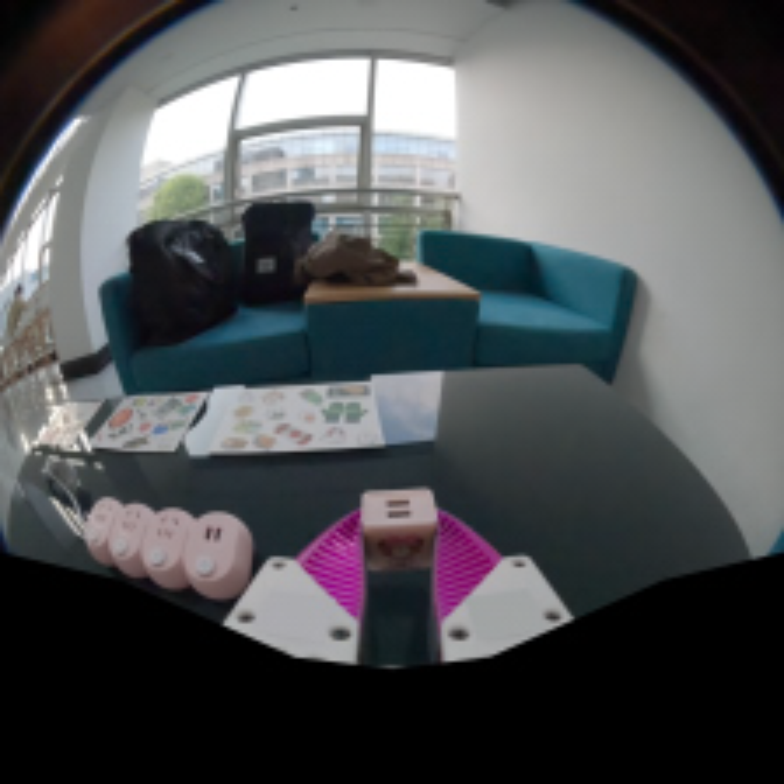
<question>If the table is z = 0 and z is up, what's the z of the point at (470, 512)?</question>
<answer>0.0 centimetres.</answer>
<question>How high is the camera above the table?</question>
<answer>22.2 centimetres.</answer>
